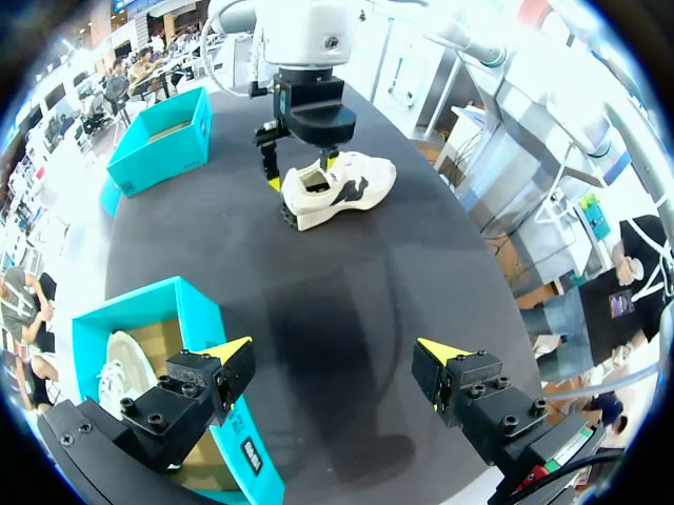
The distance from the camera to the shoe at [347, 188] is 0.414 metres.
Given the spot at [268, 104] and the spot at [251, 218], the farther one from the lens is the spot at [268, 104].
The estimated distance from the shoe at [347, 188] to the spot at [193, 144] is 0.425 metres.
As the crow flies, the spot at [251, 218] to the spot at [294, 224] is 0.099 metres.
